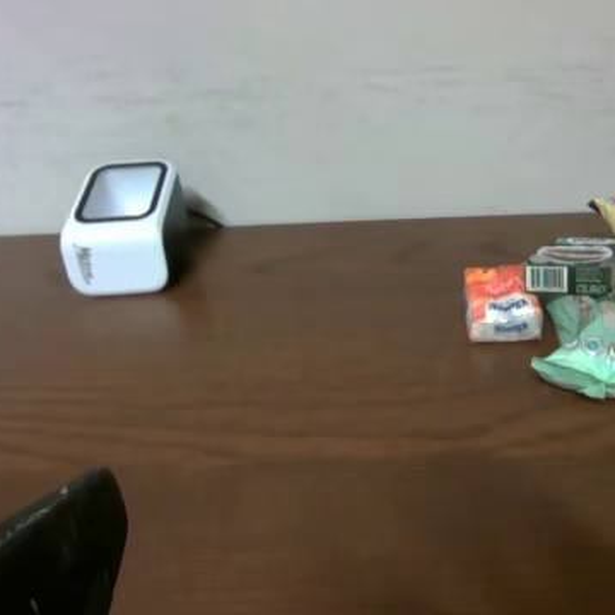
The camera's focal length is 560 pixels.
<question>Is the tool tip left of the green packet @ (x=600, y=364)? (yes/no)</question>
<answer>yes</answer>
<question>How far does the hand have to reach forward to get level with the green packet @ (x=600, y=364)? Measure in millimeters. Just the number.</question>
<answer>222</answer>
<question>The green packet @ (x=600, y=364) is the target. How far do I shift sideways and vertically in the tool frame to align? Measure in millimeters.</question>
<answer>125 to the right, 103 down</answer>
